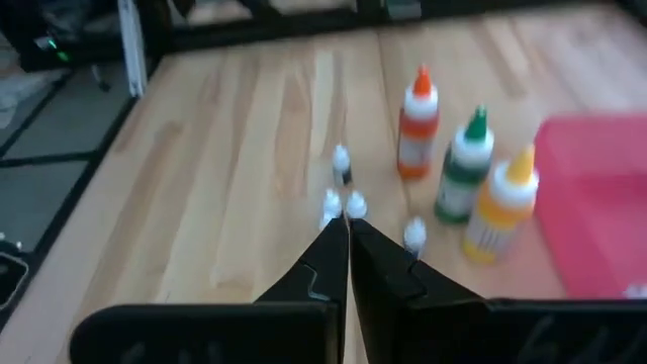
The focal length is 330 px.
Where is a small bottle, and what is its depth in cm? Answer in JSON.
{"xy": [503, 206], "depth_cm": 21.6}
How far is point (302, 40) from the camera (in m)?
0.55
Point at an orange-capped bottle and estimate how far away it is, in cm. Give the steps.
Location: (419, 111)
Edges: (399, 121), (437, 123)
Size in the image = sqrt((437 - 399)^2 + (123 - 121)^2) = 38 px
True size ≈ 3.3 cm
Distance = focal length * true size / size in the image = 330 * 3.3 / 38 = 28.7 cm
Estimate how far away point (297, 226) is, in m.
0.32
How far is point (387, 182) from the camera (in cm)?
34.1
